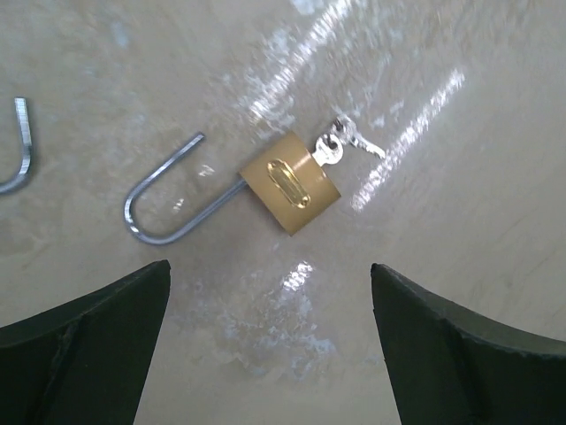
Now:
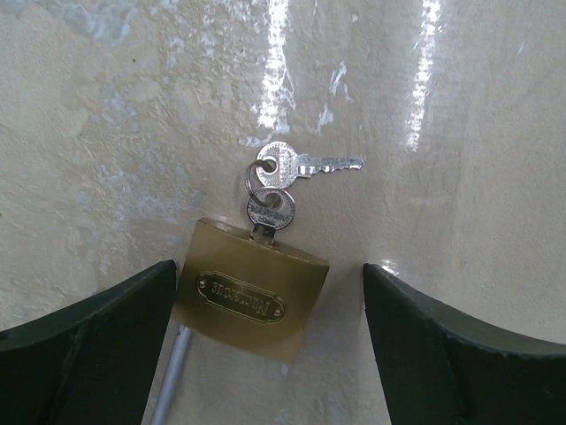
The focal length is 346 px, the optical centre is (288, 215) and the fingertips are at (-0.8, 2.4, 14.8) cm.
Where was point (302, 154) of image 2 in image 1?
[358, 132]
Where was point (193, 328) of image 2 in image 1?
[249, 183]
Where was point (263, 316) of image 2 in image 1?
[294, 200]
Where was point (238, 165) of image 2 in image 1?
[323, 116]
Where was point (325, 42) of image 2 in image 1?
[401, 84]
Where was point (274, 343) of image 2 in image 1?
[290, 218]
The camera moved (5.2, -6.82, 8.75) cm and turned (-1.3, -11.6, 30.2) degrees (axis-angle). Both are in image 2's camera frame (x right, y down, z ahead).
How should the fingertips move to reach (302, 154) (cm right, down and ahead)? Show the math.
Match in image 1: (358, 132)
Lens distortion: small
With the camera's turn undone = (358, 132) rotated by (1.3, 11.6, -30.2) degrees = (374, 76)
Parallax in y = 76 - 154 = -78 px
Pixels from centre = 76 - 215 = -139 px
Depth = (focal length × move down - pixels from centre × move ahead) / parallax = (346 × (-6.82) - (-139) × 8.75) / (-78) = (-2359.72 - (-1216.25)) / (-78) = -1143.47 / (-78) = 14.7 cm
Right of the camera = (x - centre x) × depth / focal length = (302 - 288) × 14.7 / 346 = 0.6 cm
Down from the camera = (y - centre y) × depth / focal length = (154 - 215) × 14.7 / 346 = -2.6 cm
Offset = (right, down, depth) - fingertips = (0.6, -2.6, 14.7) - (-0.8, 2.4, 14.8) = (1.4, -5.0, -0.1) cm
Would closing now pinch that exact spot? no
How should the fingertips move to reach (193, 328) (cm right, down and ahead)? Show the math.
Match in image 1: (249, 183)
Lens distortion: small
With the camera's turn undone = (249, 183) rotated by (1.3, 11.6, -30.2) degrees = (303, 181)
Parallax in y = 181 - 328 = -147 px
Pixels from centre = 181 - 215 = -34 px
Depth = (focal length × move down - pixels from centre × move ahead) / parallax = (346 × (-6.82) - (-34) × 8.75) / (-147) = (-2359.72 - (-297.5)) / (-147) = -2062.22 / (-147) = 14.0 cm
Right of the camera = (x - centre x) × depth / focal length = (193 - 288) × 14.0 / 346 = -3.8 cm
Down from the camera = (y - centre y) × depth / focal length = (328 - 215) × 14.0 / 346 = 4.6 cm
Offset = (right, down, depth) - fingertips = (-3.8, 4.6, 14.0) - (-0.8, 2.4, 14.8) = (-3.0, 2.2, -0.8) cm
Would closing now pinch that exact spot? maybe
